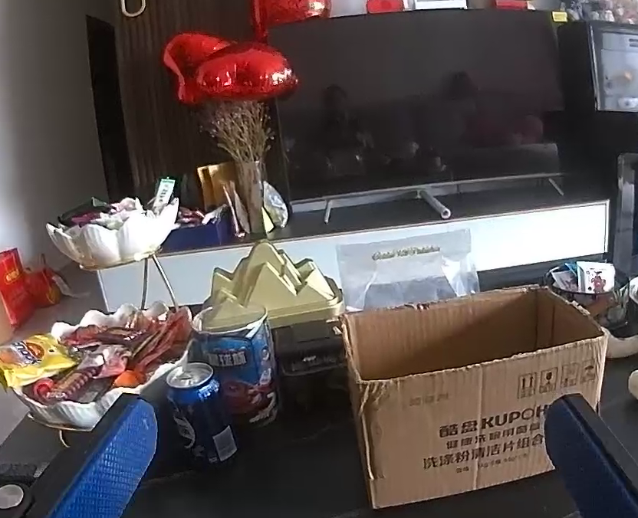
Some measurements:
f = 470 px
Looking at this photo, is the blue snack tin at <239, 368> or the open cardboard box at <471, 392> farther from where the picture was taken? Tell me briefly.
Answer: That's the blue snack tin.
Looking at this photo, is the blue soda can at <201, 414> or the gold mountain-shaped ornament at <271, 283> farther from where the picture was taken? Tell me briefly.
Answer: That's the gold mountain-shaped ornament.
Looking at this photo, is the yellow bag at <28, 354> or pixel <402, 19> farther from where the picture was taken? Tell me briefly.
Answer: That's pixel <402, 19>.
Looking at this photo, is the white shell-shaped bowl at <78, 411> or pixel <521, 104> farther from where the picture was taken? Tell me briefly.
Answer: That's pixel <521, 104>.
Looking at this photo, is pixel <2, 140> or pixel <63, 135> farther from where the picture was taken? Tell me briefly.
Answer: That's pixel <63, 135>.
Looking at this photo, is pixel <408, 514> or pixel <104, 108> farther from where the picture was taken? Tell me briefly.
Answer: That's pixel <104, 108>.
